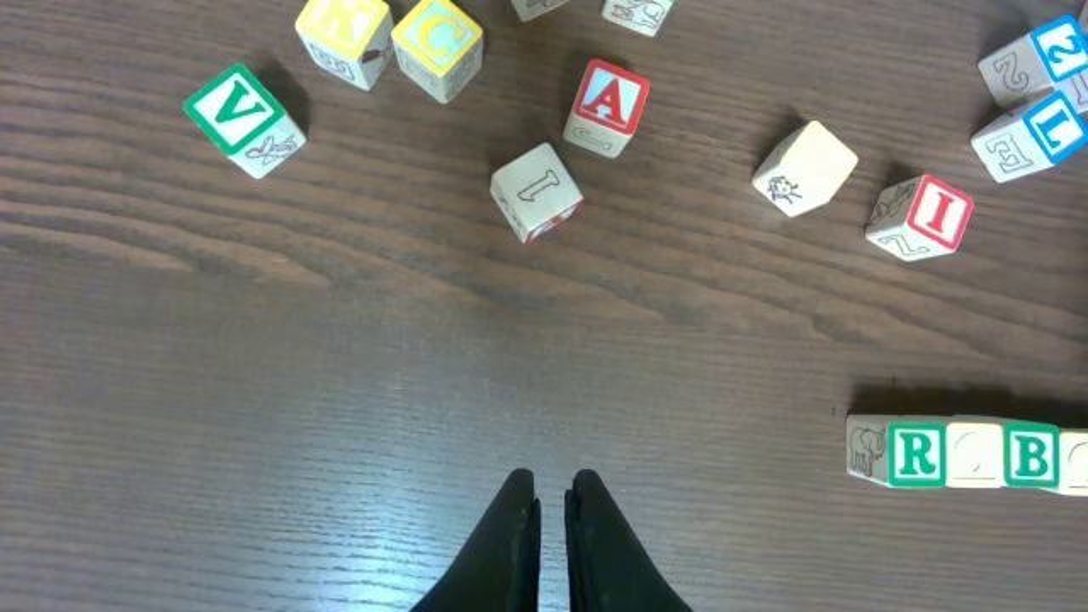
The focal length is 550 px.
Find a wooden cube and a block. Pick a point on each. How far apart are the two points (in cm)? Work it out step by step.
Wooden cube: at (920, 220), depth ≈ 26.2 cm
Block: at (235, 111), depth ≈ 22.5 cm
Offset in the image plane ≈ 31.0 cm
Depth offset = 26.2 - 22.5 = 3.7 cm
Total distance = √(offset in the image plane² + depth offset²) = √(31.0² + 3.7²) = 31.2 cm
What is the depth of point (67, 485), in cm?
23.4
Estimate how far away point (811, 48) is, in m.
0.296
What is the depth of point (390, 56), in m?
0.265
